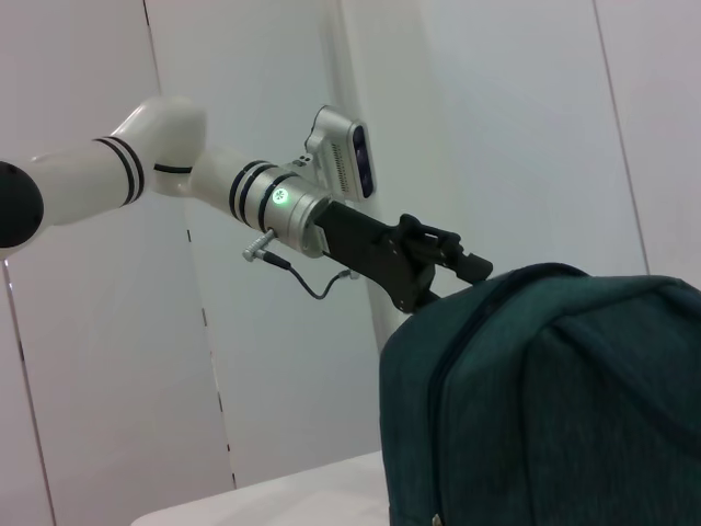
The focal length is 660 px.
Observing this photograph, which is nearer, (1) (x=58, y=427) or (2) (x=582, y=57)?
(2) (x=582, y=57)

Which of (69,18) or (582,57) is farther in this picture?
(69,18)

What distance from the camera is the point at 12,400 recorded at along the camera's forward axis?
1.407 meters

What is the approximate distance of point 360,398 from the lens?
146.2 cm

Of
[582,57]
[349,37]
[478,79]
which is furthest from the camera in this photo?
[349,37]

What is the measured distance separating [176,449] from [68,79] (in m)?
0.827

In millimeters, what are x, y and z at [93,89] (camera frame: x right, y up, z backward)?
(-560, 373, -1421)

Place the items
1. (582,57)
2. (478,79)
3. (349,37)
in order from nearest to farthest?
1. (582,57)
2. (478,79)
3. (349,37)

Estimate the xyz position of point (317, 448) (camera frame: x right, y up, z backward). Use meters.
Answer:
(-0.090, -0.406, -1.469)

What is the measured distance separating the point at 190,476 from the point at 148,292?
0.414m

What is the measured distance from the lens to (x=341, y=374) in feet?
4.788

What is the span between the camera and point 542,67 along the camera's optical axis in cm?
79.7

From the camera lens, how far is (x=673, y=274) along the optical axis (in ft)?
2.194

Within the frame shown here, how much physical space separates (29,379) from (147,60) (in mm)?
723

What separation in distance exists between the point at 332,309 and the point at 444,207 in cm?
45.6

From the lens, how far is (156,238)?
4.745ft

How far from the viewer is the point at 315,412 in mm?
1466

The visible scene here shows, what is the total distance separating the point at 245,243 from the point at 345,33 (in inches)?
19.19

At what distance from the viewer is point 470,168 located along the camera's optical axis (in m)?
0.989

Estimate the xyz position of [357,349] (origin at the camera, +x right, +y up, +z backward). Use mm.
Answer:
(0, -185, -1455)

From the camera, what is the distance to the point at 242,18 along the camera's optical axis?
1443 millimetres

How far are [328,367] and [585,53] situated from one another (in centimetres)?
91.8
